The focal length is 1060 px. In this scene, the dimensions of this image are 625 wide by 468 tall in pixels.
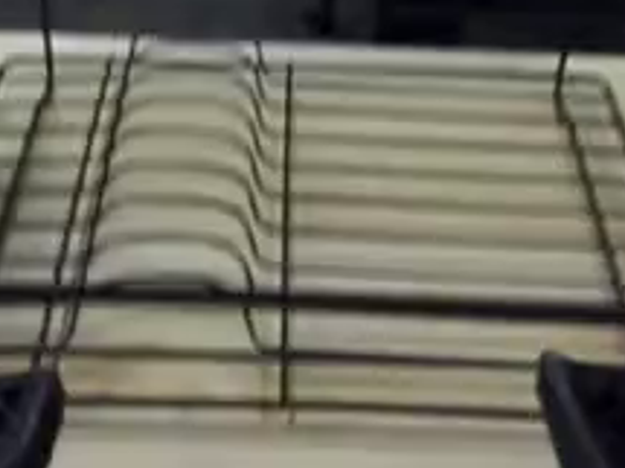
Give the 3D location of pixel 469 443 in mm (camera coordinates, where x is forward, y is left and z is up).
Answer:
(459, -68, -91)

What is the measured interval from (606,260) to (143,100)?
286 millimetres

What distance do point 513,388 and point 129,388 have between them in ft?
0.571

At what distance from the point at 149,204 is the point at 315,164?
0.323 feet

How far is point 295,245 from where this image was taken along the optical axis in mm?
552

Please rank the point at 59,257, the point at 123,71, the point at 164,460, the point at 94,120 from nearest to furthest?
1. the point at 164,460
2. the point at 59,257
3. the point at 94,120
4. the point at 123,71

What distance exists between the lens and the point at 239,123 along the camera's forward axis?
631 mm

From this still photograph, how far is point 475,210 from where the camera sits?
580 millimetres

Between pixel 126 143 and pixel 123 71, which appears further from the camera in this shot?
pixel 123 71

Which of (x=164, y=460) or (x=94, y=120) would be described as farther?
(x=94, y=120)

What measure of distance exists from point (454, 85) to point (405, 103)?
0.040 m

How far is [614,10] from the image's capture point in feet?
8.647

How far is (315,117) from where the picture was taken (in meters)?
0.640

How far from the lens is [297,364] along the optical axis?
490 mm

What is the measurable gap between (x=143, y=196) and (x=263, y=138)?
0.280 ft

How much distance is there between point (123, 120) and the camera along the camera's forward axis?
0.628 meters

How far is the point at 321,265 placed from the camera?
1.773 ft

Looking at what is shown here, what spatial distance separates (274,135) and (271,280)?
4.86 inches

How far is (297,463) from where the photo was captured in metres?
0.447

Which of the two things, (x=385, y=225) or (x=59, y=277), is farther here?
(x=385, y=225)

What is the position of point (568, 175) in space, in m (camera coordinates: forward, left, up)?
(0.607, -0.144, 0.033)

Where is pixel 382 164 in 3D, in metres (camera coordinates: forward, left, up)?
(0.607, -0.039, 0.039)

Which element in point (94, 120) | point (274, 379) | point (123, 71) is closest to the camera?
point (274, 379)
